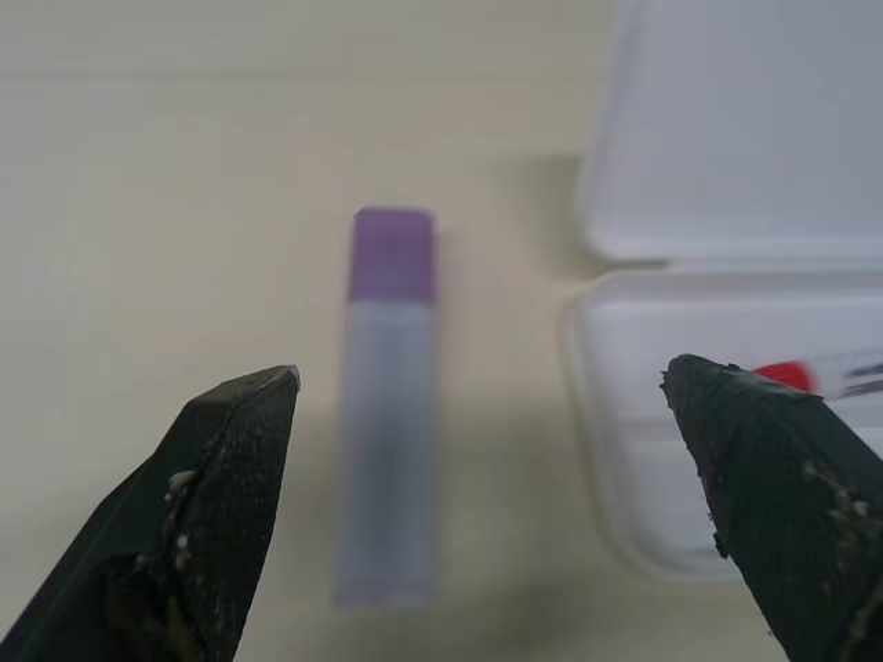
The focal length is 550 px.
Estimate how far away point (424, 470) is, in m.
0.161
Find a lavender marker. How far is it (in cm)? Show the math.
Position in the image: (388, 400)
Endpoints: (384, 602), (394, 208)
Apparent size = √((394 - 384)² + (602 - 208)²) = 394 px
True size ≈ 12.1 cm
Distance = focal length · true size / apparent size = 550 · 12.1 / 394 = 16.9 cm
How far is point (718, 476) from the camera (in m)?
0.085
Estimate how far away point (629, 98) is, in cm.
15.3
